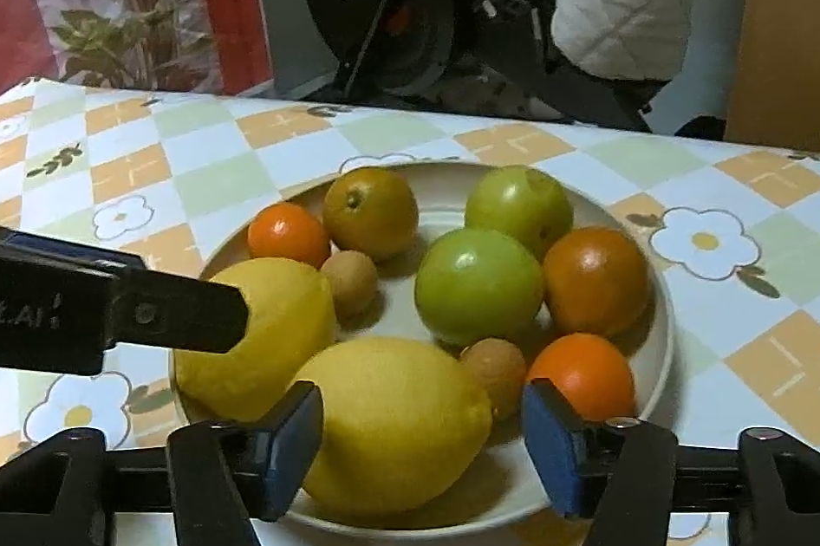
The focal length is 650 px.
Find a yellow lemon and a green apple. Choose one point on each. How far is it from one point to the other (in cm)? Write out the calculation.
Yellow lemon: pixel (286, 295), depth ~ 22.2 cm
Green apple: pixel (478, 283), depth ~ 22.6 cm
Difference in the image plane ~ 6.7 cm
Depth difference = 22.6 - 22.2 = 0.4 cm
Total distance = sqrt(difference in the image plane**2 + depth difference**2) = sqrt(6.7**2 + 0.4**2) = 6.7 cm
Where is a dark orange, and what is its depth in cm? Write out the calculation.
Location: (281, 232)
Opposite edges: (249, 225), (328, 239)
Apparent span = sqrt((328 - 249)**2 + (239 - 225)**2) = 80 px
Actual span ~ 3.6 cm
Distance from the camera = focal length * actual span / apparent span = 650 * 3.6 / 80 = 29.2 cm
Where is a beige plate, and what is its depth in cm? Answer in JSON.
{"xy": [503, 490], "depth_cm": 20.3}
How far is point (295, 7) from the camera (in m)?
1.49
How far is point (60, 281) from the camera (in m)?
0.10
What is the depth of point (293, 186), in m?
0.37
